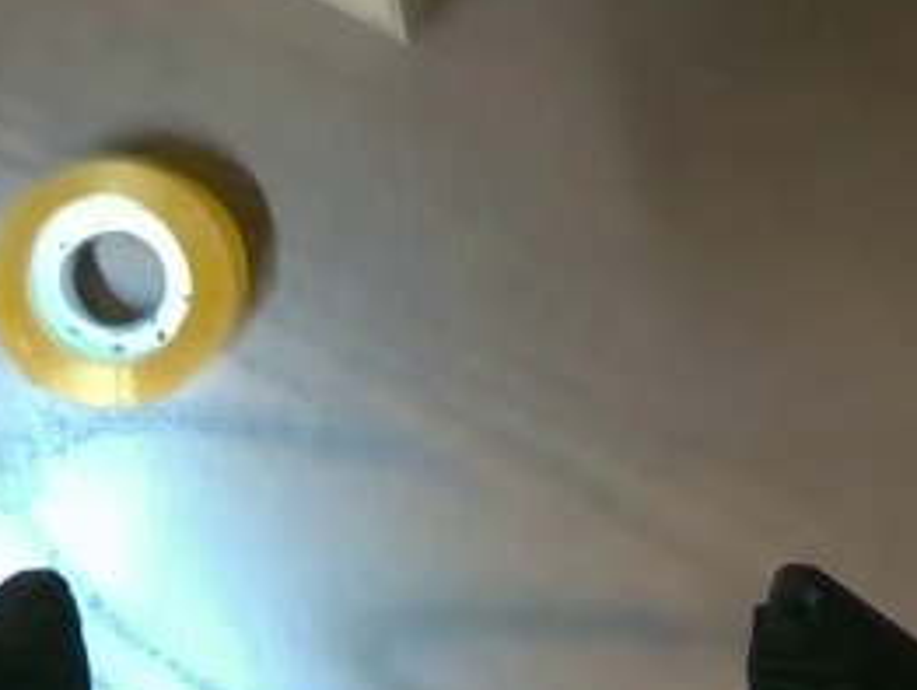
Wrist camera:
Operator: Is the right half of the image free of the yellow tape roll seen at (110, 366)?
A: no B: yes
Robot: B
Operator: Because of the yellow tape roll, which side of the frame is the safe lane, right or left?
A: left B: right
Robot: B
